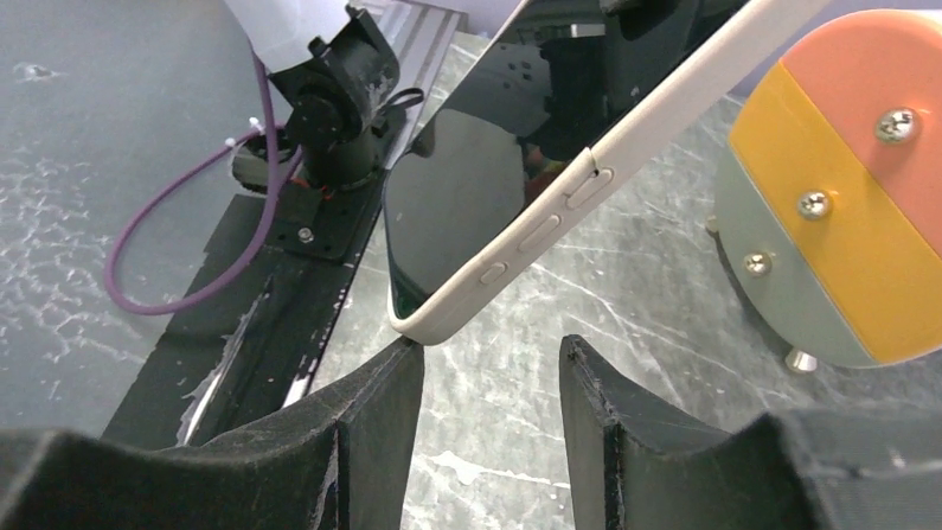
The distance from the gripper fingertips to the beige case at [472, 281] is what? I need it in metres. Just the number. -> 0.026
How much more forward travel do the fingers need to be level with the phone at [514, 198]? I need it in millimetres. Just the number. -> 16
